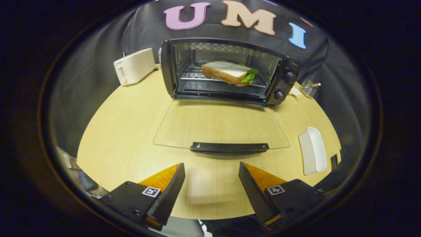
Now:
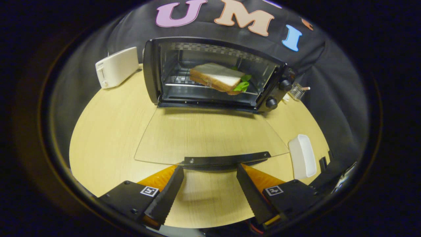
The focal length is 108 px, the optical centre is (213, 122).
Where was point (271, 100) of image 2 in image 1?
[278, 92]
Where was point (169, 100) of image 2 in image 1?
[184, 93]
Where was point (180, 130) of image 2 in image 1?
[192, 118]
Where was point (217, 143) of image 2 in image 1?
[225, 130]
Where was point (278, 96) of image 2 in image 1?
[285, 89]
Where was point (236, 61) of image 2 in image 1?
[245, 59]
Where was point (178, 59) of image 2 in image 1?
[192, 58]
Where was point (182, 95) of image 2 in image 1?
[196, 88]
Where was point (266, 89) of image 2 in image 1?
[273, 82]
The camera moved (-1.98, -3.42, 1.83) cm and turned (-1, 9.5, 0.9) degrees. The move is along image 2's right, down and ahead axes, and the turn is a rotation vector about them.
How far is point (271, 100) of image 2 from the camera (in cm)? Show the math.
In image 1: (278, 92)
Lens distortion: too large to triangulate
Depth by eye: about 26.1 cm
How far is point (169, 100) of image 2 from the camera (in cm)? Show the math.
In image 1: (184, 93)
Lens distortion: too large to triangulate
Depth by eye: about 23.5 cm
